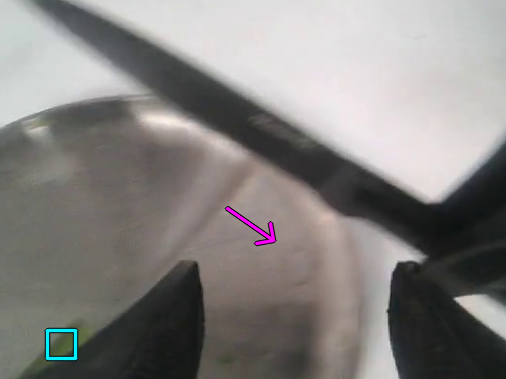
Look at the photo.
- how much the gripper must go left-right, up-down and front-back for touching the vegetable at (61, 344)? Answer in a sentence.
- For the tool tip to get to the vegetable at (61, 344), move it 116 mm to the left, 90 mm down and 87 mm forward.
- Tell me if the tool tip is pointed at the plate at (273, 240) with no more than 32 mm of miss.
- No
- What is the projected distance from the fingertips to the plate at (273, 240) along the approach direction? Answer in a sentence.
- The approach depth from the fingertips to the plate at (273, 240) is about 152 mm.
